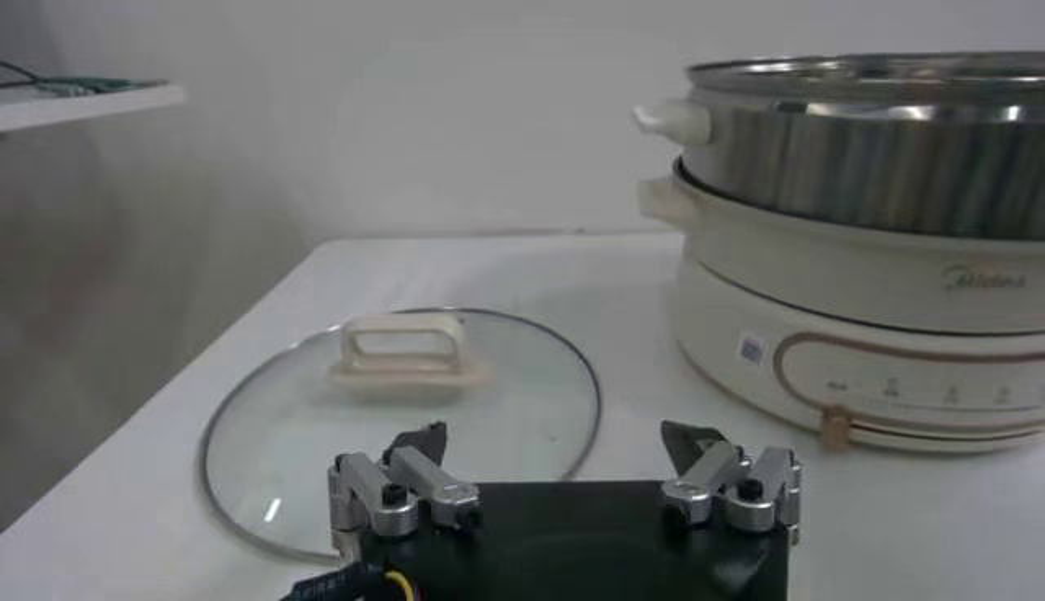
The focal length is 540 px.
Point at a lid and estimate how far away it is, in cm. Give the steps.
Position in the image: (469, 368)
Edge pixels: (205, 487), (582, 356)
Apparent span = sqrt((582 - 205)^2 + (487 - 356)^2) = 399 px
Physical span ≈ 28.3 cm
Depth = focal length * physical span / apparent span = 540 * 28.3 / 399 = 38.3 cm
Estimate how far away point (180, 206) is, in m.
0.741
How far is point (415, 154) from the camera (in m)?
0.698
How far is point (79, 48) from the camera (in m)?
0.656
